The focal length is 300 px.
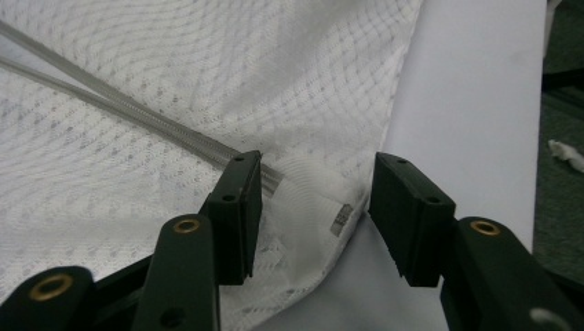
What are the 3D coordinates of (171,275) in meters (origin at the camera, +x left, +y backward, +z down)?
(0.022, -0.055, 0.020)

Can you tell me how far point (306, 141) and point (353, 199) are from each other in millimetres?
41

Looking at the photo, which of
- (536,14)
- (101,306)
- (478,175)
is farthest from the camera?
(536,14)

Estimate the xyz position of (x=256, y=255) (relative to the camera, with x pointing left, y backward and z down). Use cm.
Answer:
(1.2, -10.4, 3.1)

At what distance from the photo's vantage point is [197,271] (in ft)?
0.18

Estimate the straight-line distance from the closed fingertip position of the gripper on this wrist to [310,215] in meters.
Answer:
0.01

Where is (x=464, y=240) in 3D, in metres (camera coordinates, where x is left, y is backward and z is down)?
(-0.037, -0.064, 0.016)

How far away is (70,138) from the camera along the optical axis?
145 mm

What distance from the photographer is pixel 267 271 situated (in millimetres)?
100

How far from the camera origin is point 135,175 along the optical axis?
126 mm

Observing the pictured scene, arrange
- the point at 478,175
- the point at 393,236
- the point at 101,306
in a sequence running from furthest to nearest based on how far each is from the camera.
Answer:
the point at 478,175 > the point at 393,236 > the point at 101,306

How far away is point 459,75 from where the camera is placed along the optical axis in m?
0.15

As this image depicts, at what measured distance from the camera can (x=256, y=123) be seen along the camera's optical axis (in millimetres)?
139

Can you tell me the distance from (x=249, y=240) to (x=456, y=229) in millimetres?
51

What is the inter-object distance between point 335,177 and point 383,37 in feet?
0.28

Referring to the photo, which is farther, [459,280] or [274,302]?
[274,302]

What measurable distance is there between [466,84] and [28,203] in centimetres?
20.6

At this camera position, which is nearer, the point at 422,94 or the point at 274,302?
the point at 274,302

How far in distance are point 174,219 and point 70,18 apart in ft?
0.50

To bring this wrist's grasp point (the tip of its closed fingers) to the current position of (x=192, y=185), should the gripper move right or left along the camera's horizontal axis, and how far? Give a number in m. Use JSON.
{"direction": "left", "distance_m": 0.049}

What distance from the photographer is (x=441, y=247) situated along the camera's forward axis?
7.3 cm

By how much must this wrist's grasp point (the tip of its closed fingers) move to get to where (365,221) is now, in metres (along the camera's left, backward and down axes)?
(-0.019, -0.002, 0.015)

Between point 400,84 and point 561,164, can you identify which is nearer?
point 400,84

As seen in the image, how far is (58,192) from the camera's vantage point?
12.9 cm

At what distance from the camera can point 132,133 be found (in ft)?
0.46

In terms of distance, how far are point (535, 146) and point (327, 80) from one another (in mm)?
100

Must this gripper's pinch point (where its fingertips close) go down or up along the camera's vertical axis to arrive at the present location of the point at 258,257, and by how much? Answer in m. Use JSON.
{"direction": "down", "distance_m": 0.025}
